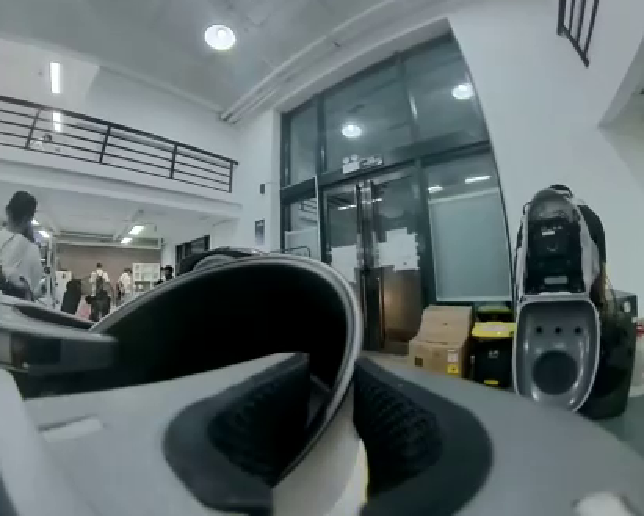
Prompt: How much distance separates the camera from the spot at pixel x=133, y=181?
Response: ~307.8 cm.

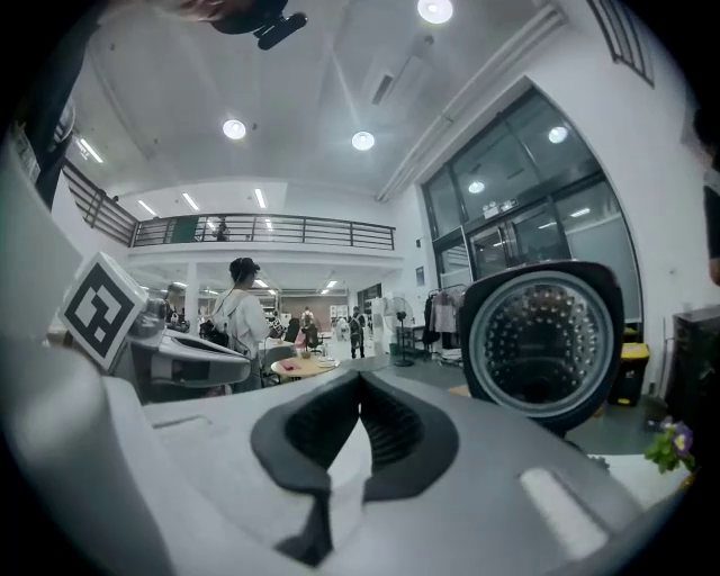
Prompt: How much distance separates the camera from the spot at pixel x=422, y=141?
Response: ~289.2 cm.

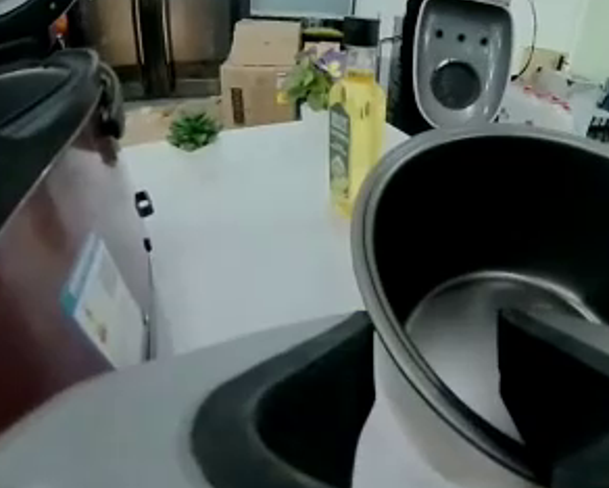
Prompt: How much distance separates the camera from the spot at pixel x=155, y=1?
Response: ~222.2 cm.

